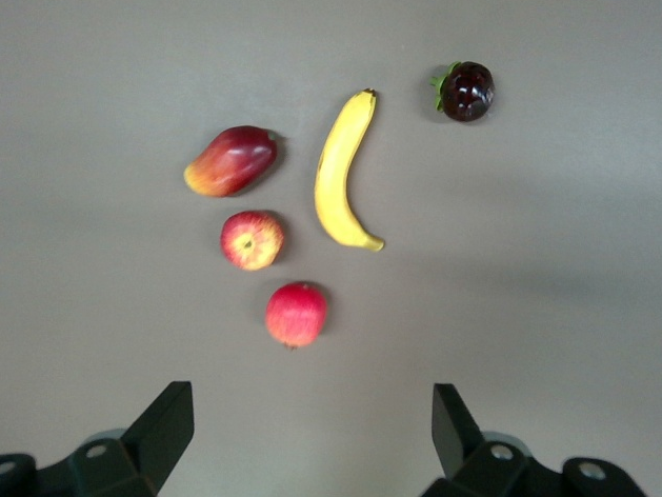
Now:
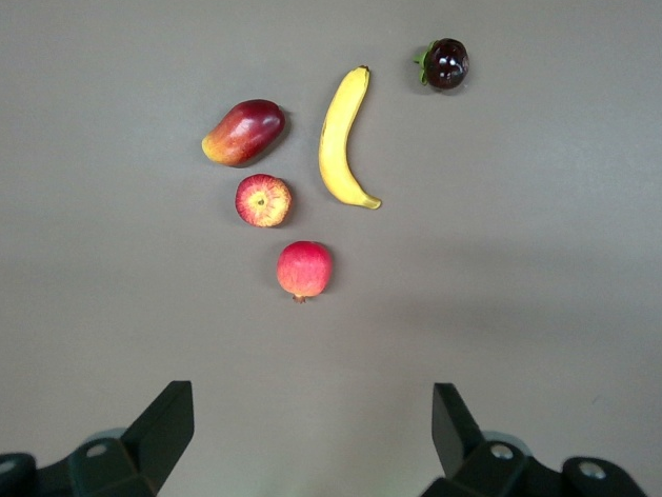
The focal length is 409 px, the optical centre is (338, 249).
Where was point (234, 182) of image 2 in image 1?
[220, 215]
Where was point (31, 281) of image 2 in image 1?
[11, 305]
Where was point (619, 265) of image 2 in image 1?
[653, 325]
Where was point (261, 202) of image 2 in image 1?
[248, 245]
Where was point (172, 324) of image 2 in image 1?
[158, 357]
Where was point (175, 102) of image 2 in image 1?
[156, 121]
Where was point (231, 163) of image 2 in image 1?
[216, 196]
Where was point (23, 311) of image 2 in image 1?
[5, 334]
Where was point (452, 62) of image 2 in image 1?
[474, 92]
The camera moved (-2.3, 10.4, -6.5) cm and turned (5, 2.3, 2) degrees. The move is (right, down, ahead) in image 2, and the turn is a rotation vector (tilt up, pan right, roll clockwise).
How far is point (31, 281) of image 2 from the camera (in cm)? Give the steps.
Same point in image 1: (11, 305)
Lens distortion: small
Without the rotation = (11, 305) rotated by (-5, -2.3, -2) degrees = (-20, 357)
Parallax in y = 357 - 281 = 76 px
Pixels from centre = 357 - 249 = 108 px
Depth = (focal length * move down - pixels from centre * move ahead) / parallax = (409 * 10.4 - 108 * (-6.5)) / 76 = (4253.6 - (-702)) / 76 = 4955.6 / 76 = 65.2 cm
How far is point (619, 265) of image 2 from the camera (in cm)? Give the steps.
Same point in image 1: (653, 325)
Lens distortion: small
Without the rotation = (653, 325) rotated by (-5, -2.3, -2) degrees = (636, 349)
Parallax in y = 349 - 265 = 84 px
Pixels from centre = 349 - 249 = 100 px
Depth = (focal length * move down - pixels from centre * move ahead) / parallax = (409 * 10.4 - 100 * (-6.5)) / 84 = (4253.6 - (-650)) / 84 = 4903.6 / 84 = 58.4 cm
